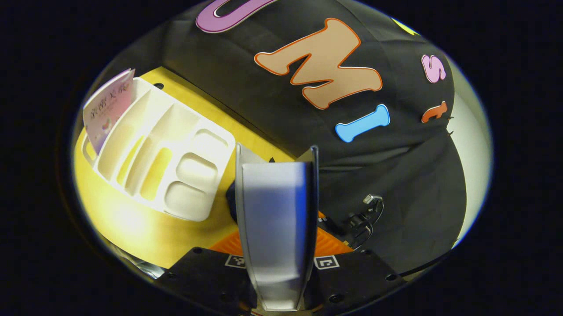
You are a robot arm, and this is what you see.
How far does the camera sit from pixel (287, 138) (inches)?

About 24.5 in

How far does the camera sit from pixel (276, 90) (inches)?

About 16.4 in

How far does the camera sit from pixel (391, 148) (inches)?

About 20.1 in

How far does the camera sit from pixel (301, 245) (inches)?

About 2.5 in

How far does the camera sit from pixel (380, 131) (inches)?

About 18.1 in

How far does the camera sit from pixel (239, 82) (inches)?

About 15.3 in

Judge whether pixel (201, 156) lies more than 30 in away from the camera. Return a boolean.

False

